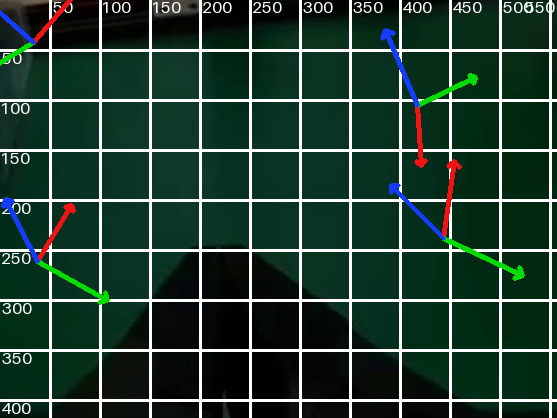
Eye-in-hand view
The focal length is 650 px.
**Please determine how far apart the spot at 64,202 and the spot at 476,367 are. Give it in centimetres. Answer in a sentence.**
The distance separating the spot at 64,202 and the spot at 476,367 is roughly 28.5 cm.

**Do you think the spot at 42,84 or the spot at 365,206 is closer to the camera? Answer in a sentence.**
In this photo, of the spot at 42,84 and the spot at 365,206, the one closer to the camera is the spot at 365,206.

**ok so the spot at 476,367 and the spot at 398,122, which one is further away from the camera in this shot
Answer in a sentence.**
Of the spot at 476,367 and the spot at 398,122, the one with the larger depth is the spot at 398,122.

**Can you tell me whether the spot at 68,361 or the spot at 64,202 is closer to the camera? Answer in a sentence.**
The nearer to the camera, of the spot at 68,361 and the spot at 64,202, is the spot at 68,361.

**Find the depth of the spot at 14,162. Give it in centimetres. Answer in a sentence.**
The distance from the camera to the spot at 14,162 is 48.7 cm.

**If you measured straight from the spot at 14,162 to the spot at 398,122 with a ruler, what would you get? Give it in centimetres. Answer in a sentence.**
Going straight from the spot at 14,162 to the spot at 398,122 covers 30.6 cm.

